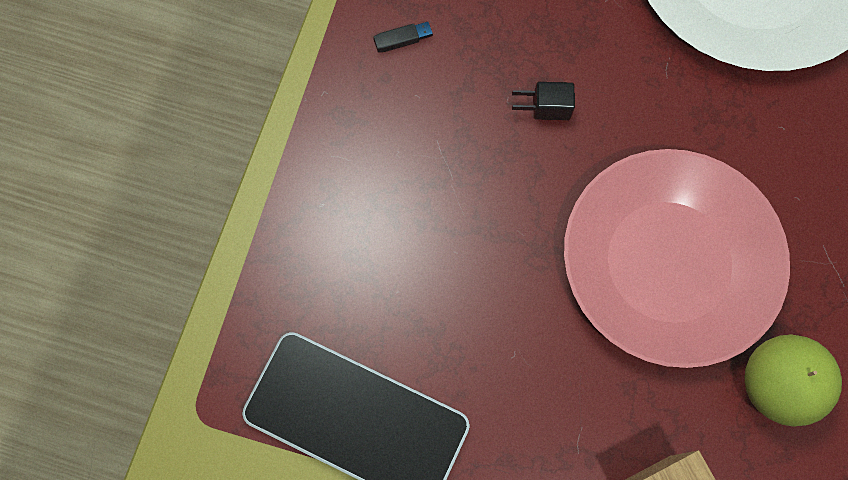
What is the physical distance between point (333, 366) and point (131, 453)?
2.404 ft

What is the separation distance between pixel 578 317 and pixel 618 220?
8.3cm

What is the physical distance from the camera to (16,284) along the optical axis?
136.9 centimetres

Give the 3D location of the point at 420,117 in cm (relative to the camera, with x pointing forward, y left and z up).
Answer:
(75.4, 0.3, 9.9)

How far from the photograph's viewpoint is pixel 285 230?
2.384 feet

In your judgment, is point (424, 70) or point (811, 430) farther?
point (424, 70)

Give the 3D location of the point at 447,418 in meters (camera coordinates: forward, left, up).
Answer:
(0.680, -0.017, -0.130)

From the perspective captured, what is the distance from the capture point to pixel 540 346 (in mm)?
704

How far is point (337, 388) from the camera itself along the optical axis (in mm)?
685

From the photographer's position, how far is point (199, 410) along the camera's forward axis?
688 millimetres

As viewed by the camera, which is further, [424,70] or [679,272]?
[424,70]

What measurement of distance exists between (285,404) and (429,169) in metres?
0.21

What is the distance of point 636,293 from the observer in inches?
28.01

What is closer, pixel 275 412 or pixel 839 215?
pixel 275 412

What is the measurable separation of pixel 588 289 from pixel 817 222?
0.642 feet

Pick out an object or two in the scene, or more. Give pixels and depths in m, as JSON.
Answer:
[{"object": "phone", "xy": [353, 415], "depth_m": 0.680}, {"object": "plate", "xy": [677, 258], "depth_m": 0.719}]

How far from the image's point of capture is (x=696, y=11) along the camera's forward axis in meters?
0.77

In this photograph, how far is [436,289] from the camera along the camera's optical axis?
71.5cm
